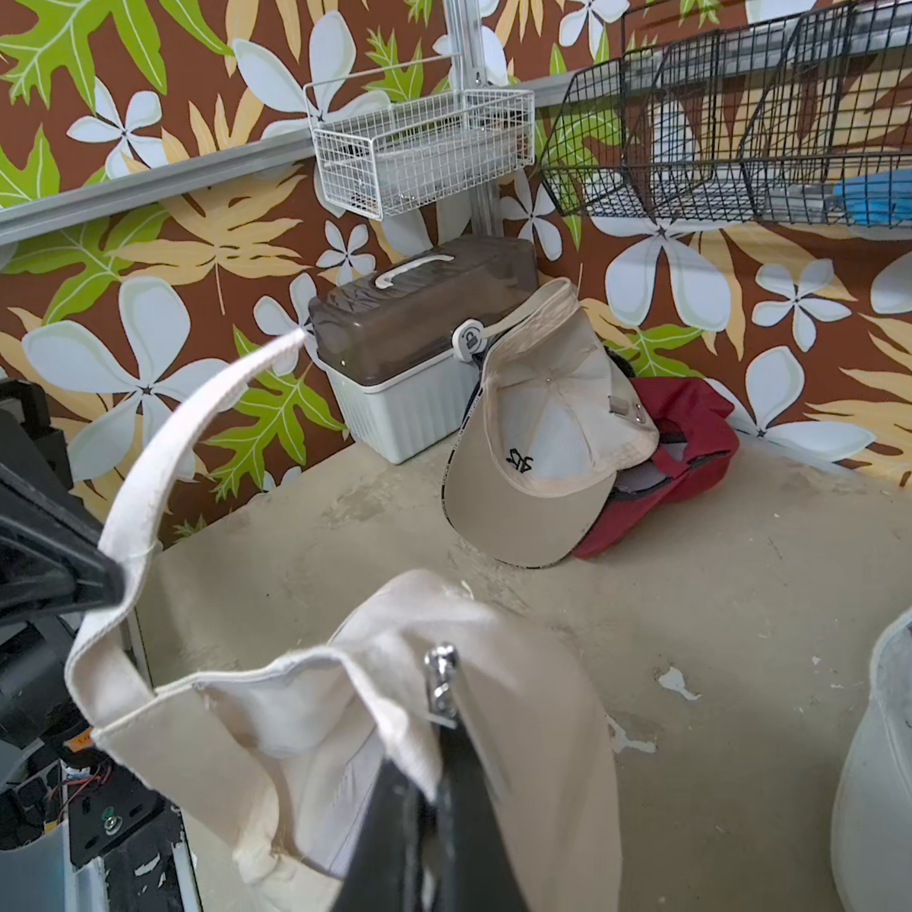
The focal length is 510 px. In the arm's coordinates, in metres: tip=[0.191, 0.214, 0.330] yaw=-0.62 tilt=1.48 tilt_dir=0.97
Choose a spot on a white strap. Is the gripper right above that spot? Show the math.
White strap: pixel (111, 691)
Spot straight below the gripper: below the picture
Error right in the picture ~ -0.107 m
Error up in the picture ~ 0.044 m
Picture right, in the arm's axes = (cos(yaw), sin(yaw)) = (cos(-0.62), sin(-0.62)) = (0.814, -0.581)
Picture up, in the arm's axes = (-sin(yaw), cos(yaw)) = (0.581, 0.814)
Move = error right * picture right + error up * picture up = -0.107 * (0.814, -0.581) + 0.044 * (0.581, 0.814) = (-0.062, 0.098) m
New position = tip + move = (0.191, 0.214) + (-0.062, 0.098) = (0.129, 0.312) m
Length of the move = sqrt((-0.062)**2 + 0.098**2) = 0.116 m
Lined up (within 0.02 m)? 0.116 >= 0.02, so no
